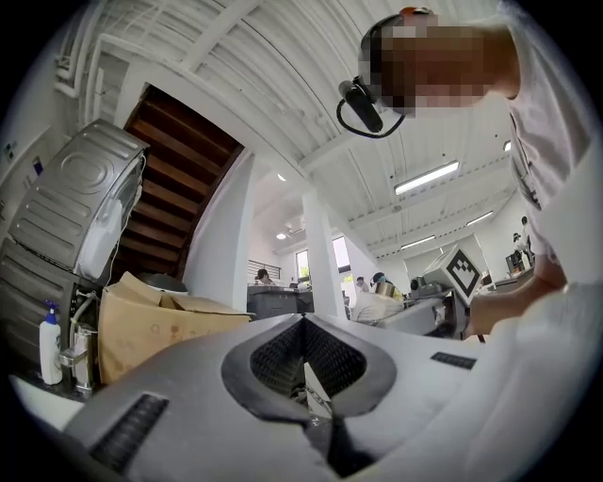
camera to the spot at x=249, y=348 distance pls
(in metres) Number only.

0.061

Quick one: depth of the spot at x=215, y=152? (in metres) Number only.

1.348

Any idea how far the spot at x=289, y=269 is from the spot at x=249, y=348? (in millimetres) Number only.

4730

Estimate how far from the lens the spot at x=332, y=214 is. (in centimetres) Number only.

253.0

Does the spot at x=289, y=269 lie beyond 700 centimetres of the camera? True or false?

false

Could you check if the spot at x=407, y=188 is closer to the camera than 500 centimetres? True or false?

true

